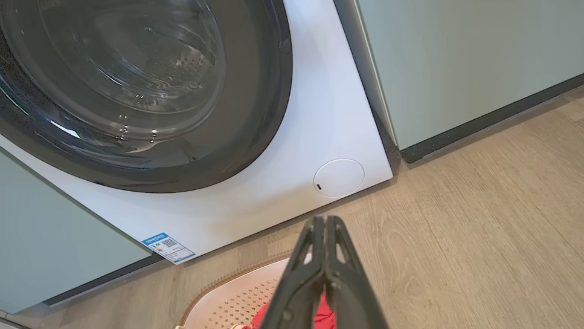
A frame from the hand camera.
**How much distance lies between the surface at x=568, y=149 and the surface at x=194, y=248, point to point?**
approximately 86.8 cm

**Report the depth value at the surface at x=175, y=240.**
approximately 73.7 cm

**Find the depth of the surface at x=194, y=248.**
approximately 76.5 cm

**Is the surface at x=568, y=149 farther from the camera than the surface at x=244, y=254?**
no

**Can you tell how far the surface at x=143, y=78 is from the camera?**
approximately 50.2 cm

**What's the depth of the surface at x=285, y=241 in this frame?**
approximately 71.8 cm

